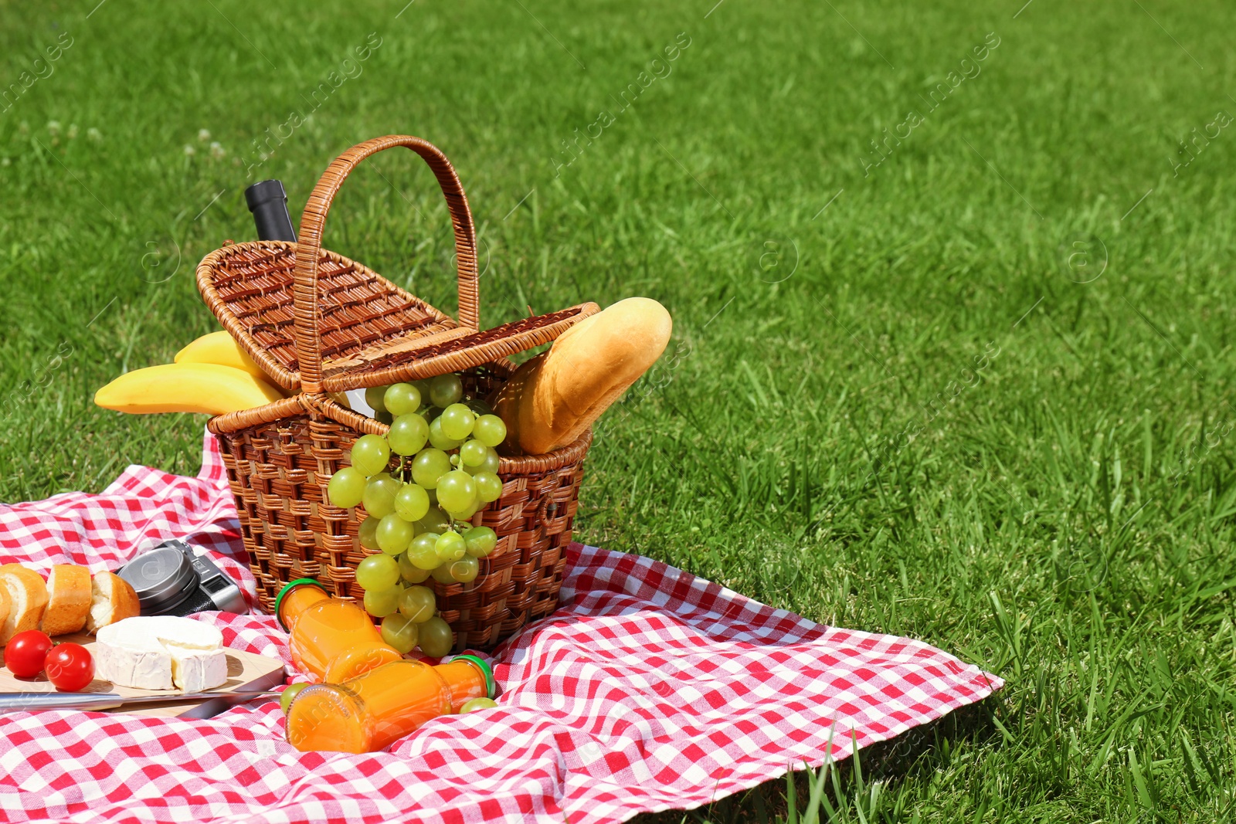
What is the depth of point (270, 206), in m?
2.209
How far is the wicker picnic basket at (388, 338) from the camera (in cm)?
195.7
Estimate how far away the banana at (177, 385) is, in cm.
199.9
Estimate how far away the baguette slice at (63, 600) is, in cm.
192.9
